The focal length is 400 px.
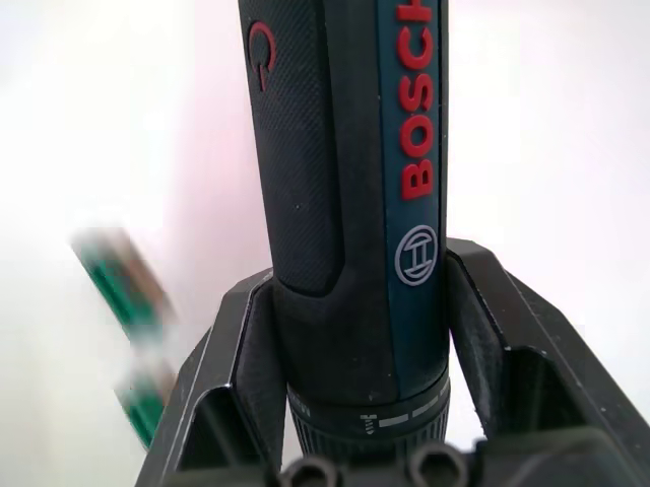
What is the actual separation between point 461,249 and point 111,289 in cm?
15.6

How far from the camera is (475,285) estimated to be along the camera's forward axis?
0.225ft

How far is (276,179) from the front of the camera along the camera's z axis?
0.071m

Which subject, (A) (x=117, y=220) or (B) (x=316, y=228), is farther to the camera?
(A) (x=117, y=220)

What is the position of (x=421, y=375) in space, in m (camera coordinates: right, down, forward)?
(0.020, 0.027, 0.079)

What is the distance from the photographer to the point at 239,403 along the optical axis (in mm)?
63

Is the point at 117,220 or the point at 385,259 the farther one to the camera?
the point at 117,220

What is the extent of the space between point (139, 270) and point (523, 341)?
6.25 inches

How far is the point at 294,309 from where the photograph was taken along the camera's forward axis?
7.7 cm

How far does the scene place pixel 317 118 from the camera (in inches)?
2.47

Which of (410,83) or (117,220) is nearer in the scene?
(410,83)

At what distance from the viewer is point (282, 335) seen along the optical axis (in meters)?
0.082

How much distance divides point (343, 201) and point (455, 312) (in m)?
0.033

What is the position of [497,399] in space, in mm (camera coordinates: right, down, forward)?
(28, 26, 64)

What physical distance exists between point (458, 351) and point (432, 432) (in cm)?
2.0

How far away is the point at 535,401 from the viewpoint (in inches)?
2.39

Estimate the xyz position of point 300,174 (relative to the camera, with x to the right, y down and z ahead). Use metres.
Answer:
(-0.004, -0.011, 0.067)

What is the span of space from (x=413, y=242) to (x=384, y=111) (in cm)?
2.3

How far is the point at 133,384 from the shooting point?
17.6cm

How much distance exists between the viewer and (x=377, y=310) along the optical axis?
0.071 m

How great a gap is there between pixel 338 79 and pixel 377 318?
41mm
